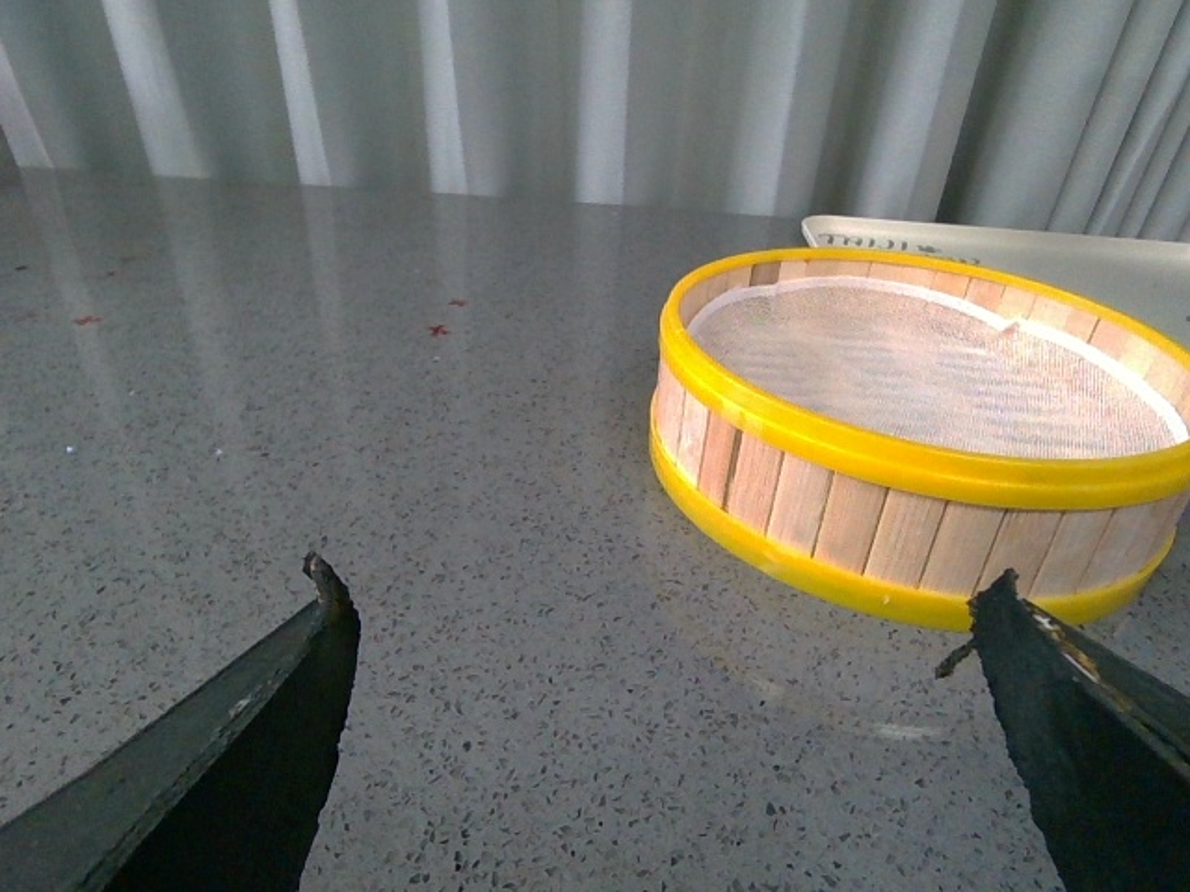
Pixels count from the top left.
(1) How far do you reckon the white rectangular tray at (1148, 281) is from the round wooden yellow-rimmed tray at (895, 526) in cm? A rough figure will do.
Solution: Roughly 56 centimetres.
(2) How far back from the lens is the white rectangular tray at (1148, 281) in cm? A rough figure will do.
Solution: Around 62 centimetres.
